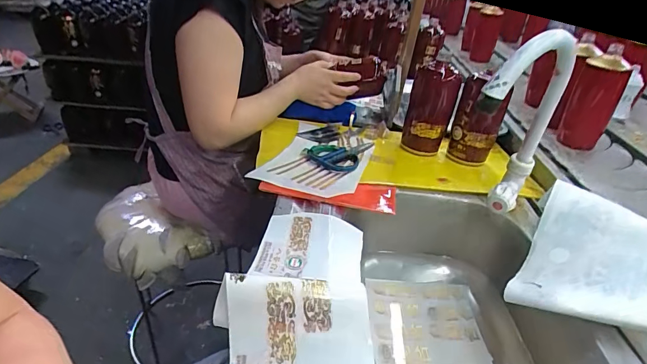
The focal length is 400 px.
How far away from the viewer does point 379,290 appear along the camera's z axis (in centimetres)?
66.0

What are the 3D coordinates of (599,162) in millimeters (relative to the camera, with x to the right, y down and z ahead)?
(564, -39, 821)

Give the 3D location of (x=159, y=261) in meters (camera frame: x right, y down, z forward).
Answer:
(-0.348, 0.169, 0.838)

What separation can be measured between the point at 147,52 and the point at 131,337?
34.44 inches

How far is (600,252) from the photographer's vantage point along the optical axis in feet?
1.72

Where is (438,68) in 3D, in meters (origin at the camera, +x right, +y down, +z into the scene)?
(0.220, -0.218, 0.768)

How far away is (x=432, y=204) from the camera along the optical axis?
69.7cm

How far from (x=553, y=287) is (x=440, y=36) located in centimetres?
95.9

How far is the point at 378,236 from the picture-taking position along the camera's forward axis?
28.50 inches

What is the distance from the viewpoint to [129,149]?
1.79 m

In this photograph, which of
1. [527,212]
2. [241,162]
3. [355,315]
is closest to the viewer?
[355,315]

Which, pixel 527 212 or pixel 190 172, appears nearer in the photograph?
pixel 527 212

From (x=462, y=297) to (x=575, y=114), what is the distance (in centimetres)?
51.5

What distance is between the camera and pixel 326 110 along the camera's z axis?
0.88m

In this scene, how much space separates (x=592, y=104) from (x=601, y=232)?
0.42 m

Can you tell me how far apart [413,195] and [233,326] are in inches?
16.39

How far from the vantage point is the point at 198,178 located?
32.16 inches

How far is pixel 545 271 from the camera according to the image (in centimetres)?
54.2

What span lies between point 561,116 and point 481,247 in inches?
16.72

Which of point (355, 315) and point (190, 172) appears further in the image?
point (190, 172)

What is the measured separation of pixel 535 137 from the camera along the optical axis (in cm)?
58.3

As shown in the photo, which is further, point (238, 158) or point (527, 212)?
point (238, 158)

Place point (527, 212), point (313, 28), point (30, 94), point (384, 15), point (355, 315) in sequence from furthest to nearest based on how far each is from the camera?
point (30, 94), point (313, 28), point (384, 15), point (527, 212), point (355, 315)
